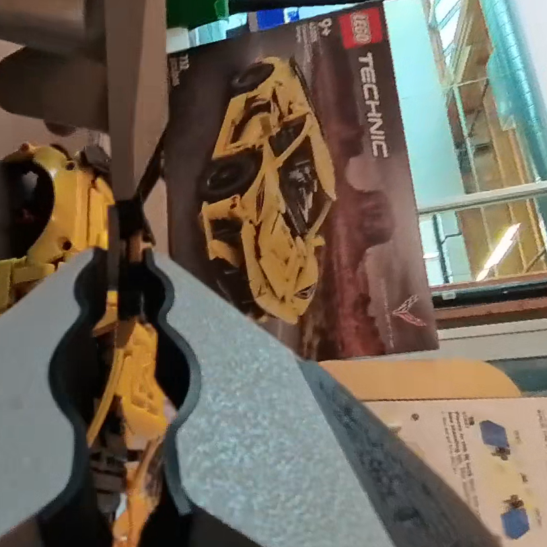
> Tell me the distance between the camera and the yellow car located at x=53, y=220. Measure in cm. Say it as you would aloud.
twenty-six centimetres
> How far off is the box located at x=290, y=199 from the yellow car located at x=53, y=220, in cm? Say it as you would aloud.
thirty-nine centimetres
> Guess how far the box located at x=290, y=199 is from the lens. Measure in cm. Say it as you would aloud.
sixty-two centimetres
> Camera-to-spot at pixel x=413, y=17 range, in cm? Say it as you would aloud.
five hundred fifty-two centimetres
> Compared with the spot at pixel x=412, y=430, is the spot at pixel x=118, y=177 farther from the camera? (yes/no)
no
> The spot at pixel x=56, y=535 — depth, in cm? Say it as you would aloud.
six centimetres
> From the camera, how far is the spot at pixel x=407, y=423, in cm? Say it as you would aloud.
fifty-seven centimetres
> Please estimate how far the spot at pixel x=175, y=453 lies from the spot at pixel x=407, y=423. Measure in cm. Say it as you would aloud.
fifty-three centimetres
